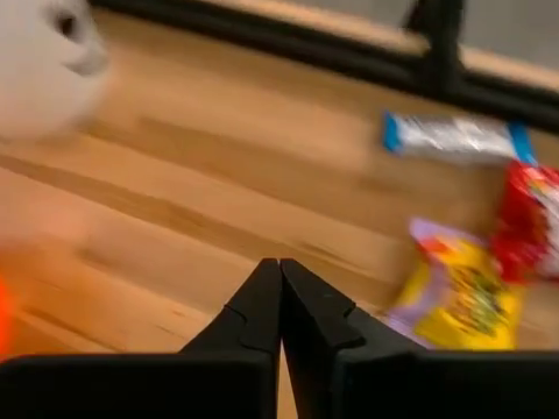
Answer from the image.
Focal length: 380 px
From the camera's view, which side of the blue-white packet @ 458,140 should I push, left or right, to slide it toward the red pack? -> left
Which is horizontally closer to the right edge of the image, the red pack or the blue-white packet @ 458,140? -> the red pack
